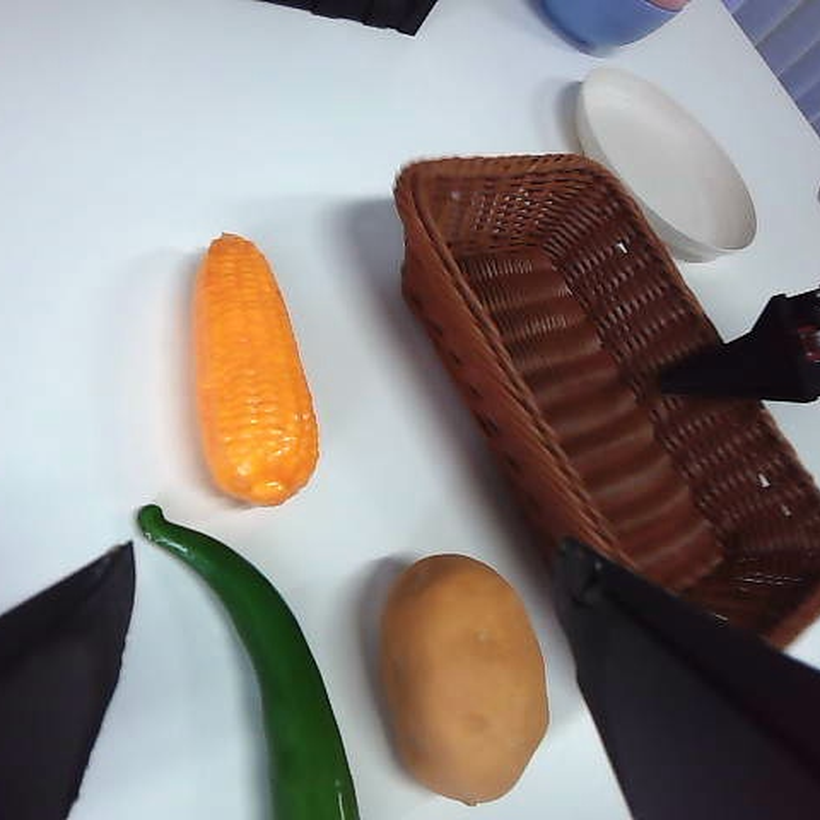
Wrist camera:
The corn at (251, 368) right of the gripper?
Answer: No.
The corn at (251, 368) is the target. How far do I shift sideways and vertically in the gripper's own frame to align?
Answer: Left: 3.9 cm, then down: 2.5 cm.
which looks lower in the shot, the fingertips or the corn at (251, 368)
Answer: The fingertips.
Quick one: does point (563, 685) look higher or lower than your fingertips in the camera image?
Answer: Lower.
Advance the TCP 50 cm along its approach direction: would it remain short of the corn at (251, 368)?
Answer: No.
